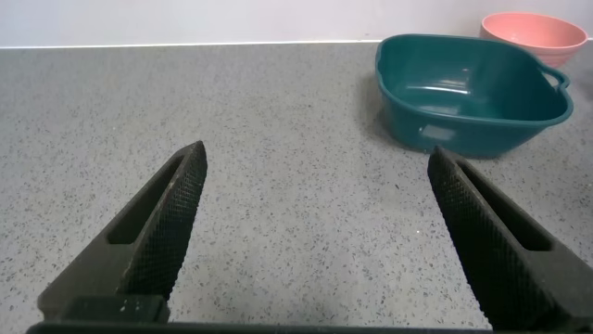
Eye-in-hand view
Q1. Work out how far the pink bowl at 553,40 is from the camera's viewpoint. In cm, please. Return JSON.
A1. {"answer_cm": 50.4}

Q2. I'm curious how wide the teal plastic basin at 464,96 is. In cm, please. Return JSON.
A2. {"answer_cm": 19.9}

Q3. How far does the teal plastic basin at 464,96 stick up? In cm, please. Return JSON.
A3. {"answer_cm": 7.9}

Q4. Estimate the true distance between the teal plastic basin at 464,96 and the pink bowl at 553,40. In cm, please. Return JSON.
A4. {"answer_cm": 20.8}

